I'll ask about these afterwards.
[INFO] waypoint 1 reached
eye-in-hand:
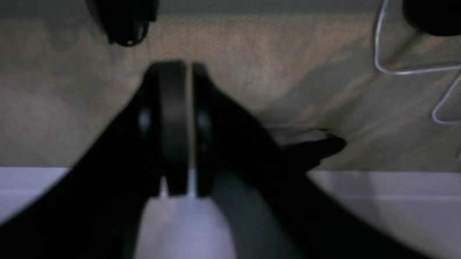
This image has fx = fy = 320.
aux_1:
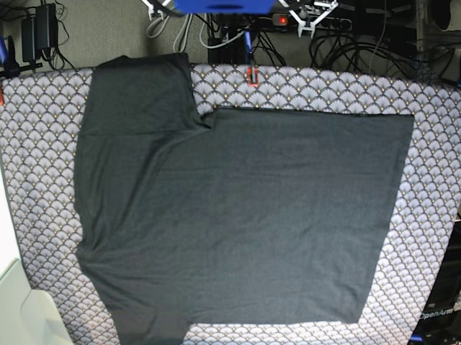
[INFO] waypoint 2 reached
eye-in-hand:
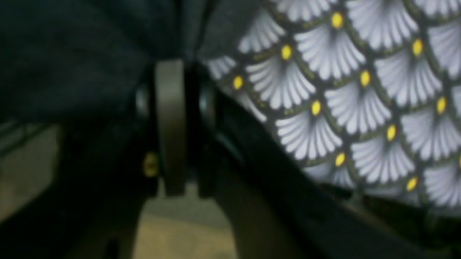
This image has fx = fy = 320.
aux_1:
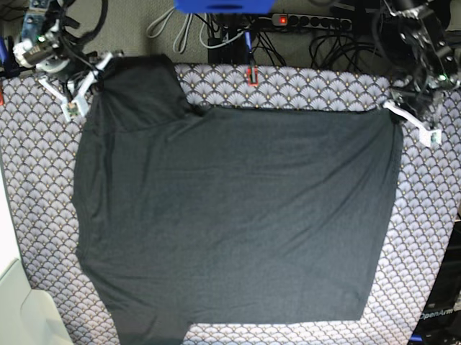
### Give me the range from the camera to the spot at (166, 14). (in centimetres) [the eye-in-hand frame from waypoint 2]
Roughly 10.3 cm

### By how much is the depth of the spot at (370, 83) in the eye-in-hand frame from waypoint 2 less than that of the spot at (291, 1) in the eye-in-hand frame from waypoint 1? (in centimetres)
46.8 cm

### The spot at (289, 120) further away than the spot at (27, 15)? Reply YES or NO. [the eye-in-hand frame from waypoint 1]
YES

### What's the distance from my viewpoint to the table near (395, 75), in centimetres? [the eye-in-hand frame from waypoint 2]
Roughly 15.6 cm

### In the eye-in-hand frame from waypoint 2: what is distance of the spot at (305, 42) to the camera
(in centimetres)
Roughly 14.6 cm

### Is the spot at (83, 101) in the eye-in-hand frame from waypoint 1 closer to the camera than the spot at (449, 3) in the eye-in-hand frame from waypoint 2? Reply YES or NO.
NO

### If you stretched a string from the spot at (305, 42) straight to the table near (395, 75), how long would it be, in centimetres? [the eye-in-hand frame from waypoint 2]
Roughly 4.5 cm

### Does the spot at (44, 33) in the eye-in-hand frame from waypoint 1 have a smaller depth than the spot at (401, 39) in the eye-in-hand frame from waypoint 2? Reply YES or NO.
NO

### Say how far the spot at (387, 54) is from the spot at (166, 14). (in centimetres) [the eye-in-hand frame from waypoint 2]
Roughly 10.4 cm

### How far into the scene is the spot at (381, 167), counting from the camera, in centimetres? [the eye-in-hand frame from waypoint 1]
Roughly 117.3 cm

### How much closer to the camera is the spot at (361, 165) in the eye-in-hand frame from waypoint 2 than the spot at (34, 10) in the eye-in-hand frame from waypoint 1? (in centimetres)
38.9 cm

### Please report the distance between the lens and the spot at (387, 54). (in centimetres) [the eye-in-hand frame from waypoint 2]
Roughly 15.3 cm

